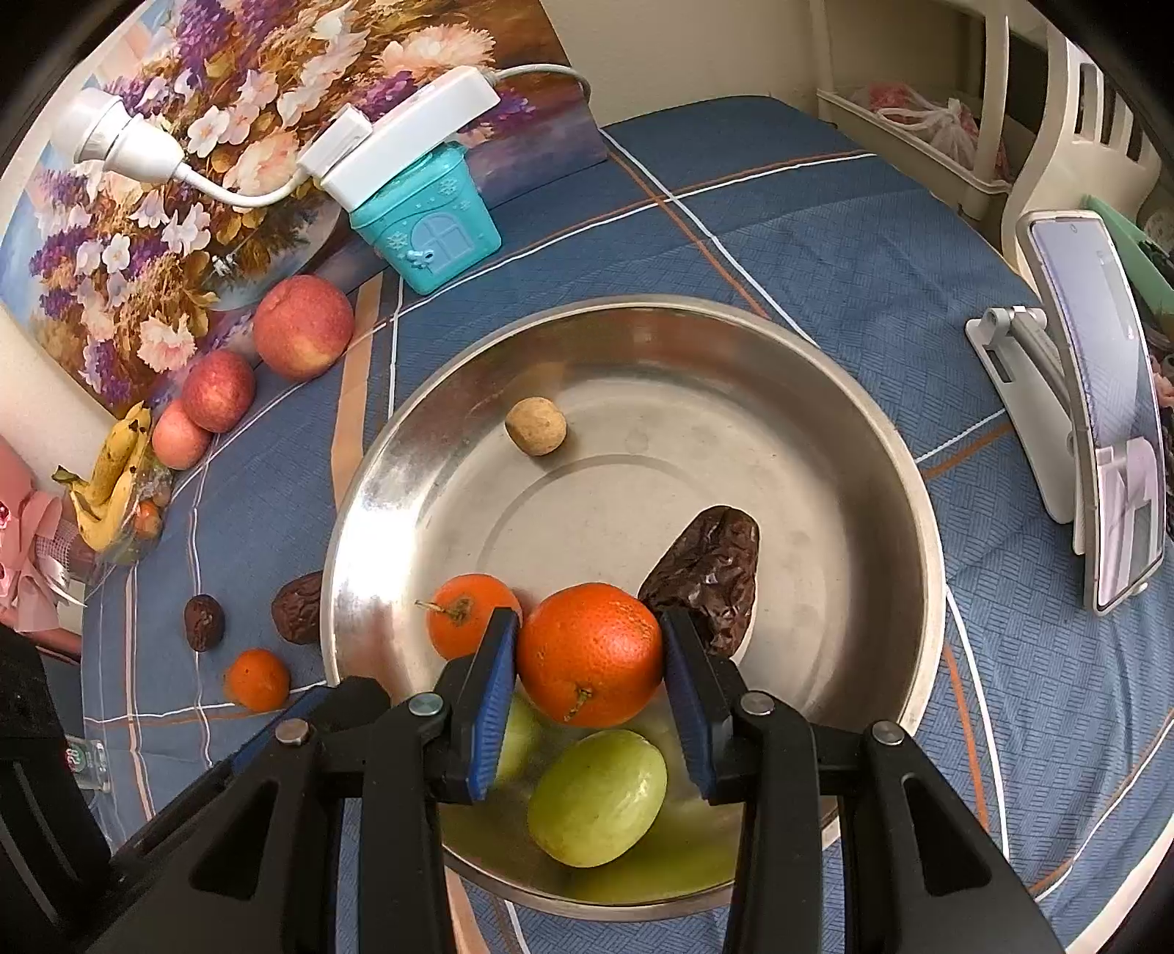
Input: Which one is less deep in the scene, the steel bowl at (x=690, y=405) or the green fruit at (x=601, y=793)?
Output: green fruit
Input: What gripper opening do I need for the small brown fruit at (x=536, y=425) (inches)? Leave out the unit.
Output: 0.9
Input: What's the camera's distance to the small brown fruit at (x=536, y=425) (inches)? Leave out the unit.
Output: 7.1
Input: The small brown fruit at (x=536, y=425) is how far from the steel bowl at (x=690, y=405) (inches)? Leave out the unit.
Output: 2.5
